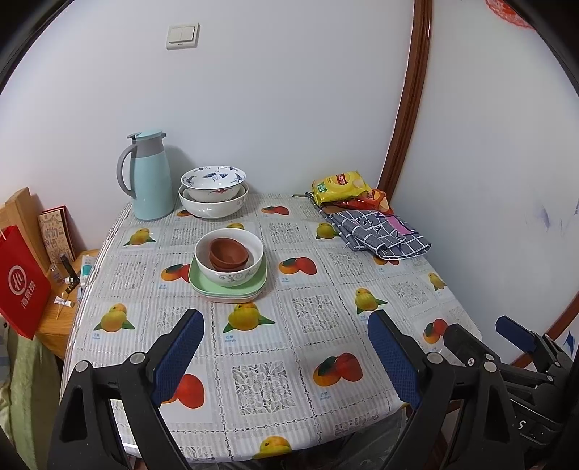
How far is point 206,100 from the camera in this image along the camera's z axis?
1.640ft

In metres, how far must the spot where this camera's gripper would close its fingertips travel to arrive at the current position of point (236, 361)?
0.222

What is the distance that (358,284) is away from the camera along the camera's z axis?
46.6 cm

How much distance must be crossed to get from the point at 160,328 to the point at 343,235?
0.481 metres

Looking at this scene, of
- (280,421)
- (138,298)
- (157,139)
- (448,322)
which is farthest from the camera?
(157,139)

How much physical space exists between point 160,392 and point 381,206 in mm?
735

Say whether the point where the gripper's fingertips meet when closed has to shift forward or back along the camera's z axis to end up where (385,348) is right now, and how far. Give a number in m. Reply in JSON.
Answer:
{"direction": "back", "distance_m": 0.038}

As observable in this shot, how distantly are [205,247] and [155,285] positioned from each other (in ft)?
0.426

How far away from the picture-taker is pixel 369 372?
0.305m

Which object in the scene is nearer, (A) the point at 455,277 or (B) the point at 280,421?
(B) the point at 280,421

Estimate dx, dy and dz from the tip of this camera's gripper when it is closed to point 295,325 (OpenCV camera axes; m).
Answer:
(0.017, 0.090, 0.234)

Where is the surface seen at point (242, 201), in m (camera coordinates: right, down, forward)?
(-0.112, -0.129, 0.556)

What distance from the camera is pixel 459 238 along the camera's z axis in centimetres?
55.6

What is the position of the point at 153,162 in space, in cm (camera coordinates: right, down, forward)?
(-32.9, -22.2, 45.0)

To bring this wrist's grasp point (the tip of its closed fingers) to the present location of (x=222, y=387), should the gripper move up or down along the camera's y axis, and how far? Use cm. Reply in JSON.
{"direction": "down", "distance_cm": 15.5}

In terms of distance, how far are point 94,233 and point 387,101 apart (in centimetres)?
120.6

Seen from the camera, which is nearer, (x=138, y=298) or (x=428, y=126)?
(x=138, y=298)

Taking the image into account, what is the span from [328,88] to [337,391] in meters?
0.793

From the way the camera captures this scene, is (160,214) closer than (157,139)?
No

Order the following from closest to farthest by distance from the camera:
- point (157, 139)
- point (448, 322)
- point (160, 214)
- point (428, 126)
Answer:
point (448, 322)
point (157, 139)
point (160, 214)
point (428, 126)

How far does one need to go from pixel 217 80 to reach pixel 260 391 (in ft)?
2.385

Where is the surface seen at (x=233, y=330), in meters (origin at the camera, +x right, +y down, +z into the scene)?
(-0.084, 0.126, 0.335)

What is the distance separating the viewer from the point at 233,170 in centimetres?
61.6

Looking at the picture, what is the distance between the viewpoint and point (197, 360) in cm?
28.4

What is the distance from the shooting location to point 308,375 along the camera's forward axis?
0.974 ft

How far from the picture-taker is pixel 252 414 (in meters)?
0.237

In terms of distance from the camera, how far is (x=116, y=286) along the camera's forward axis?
347mm
